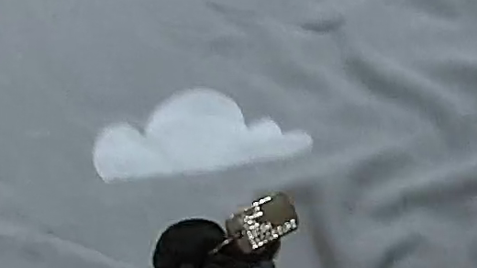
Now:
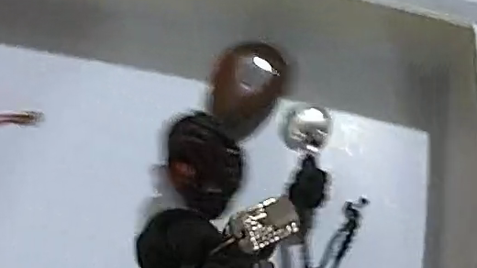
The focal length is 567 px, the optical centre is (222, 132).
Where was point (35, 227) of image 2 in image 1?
out of view
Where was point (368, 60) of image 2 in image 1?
out of view
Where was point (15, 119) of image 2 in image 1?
out of view
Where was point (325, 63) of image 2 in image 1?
out of view
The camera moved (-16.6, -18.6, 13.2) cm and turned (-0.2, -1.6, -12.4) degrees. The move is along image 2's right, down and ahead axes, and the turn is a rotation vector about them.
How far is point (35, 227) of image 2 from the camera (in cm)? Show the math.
Same point in image 1: out of view, so can't triangulate
Depth: about 17.1 cm
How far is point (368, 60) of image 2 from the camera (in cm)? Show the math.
Same point in image 1: out of view, so can't triangulate
Depth: about 18.9 cm
